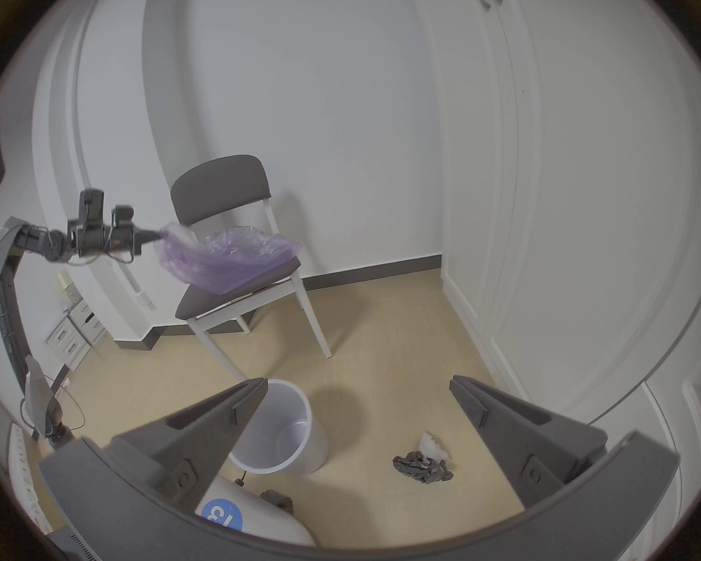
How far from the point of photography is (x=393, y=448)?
452mm

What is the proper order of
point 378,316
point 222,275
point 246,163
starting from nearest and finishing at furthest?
point 222,275 → point 246,163 → point 378,316

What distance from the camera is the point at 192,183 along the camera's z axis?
0.596m

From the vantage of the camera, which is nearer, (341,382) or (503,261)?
(503,261)

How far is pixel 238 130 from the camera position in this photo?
2.352 feet

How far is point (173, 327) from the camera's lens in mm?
1006

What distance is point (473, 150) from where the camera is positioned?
1.426 ft

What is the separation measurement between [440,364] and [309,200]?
902 mm

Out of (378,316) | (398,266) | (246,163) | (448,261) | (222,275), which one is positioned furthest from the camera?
(398,266)

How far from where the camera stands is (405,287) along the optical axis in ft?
3.441

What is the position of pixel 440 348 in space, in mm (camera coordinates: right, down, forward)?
(343, 257, 697)

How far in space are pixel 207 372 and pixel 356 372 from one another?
73.1 centimetres

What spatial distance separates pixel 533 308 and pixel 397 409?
0.480m

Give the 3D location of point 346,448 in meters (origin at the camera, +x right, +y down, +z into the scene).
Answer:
(-0.015, 0.491, 0.478)

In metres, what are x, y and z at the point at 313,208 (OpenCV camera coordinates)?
(-0.183, -0.350, 0.938)

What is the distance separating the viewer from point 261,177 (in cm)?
70.0

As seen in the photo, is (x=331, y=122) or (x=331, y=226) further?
(x=331, y=226)

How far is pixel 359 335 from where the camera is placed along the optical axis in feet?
2.752

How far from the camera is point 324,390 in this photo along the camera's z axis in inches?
25.82

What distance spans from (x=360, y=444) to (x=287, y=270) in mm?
544

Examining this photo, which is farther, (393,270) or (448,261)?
(393,270)

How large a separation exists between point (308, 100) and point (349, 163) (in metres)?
0.343

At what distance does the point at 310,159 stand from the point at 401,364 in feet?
3.082
